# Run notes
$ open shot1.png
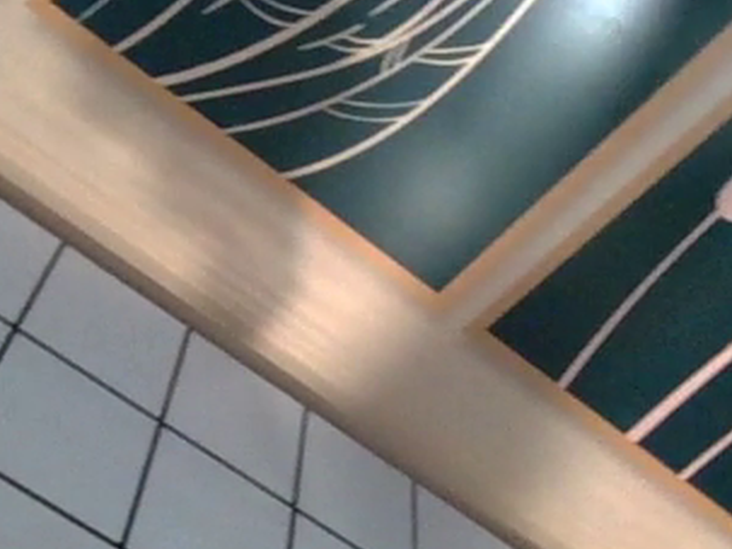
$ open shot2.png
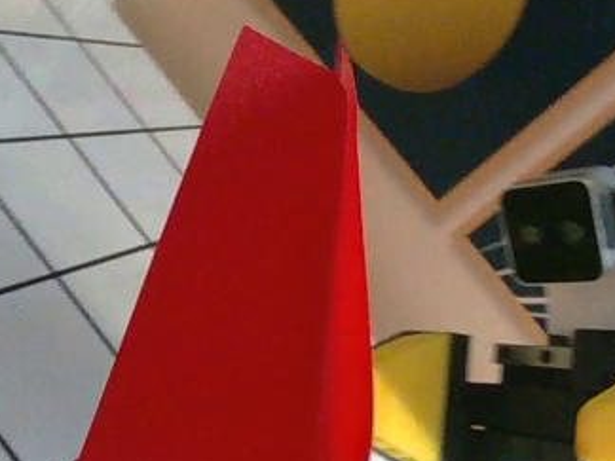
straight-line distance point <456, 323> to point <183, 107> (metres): 0.332
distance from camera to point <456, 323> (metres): 0.724
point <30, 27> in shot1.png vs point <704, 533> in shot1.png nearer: point <30, 27> in shot1.png
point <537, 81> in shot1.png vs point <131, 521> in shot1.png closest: point <131, 521> in shot1.png
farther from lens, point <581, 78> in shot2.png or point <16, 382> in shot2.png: point <581, 78> in shot2.png
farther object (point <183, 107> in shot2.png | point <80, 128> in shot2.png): point <183, 107> in shot2.png
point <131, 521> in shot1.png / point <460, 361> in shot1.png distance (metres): 0.282
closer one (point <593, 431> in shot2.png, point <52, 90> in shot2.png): point <593, 431> in shot2.png
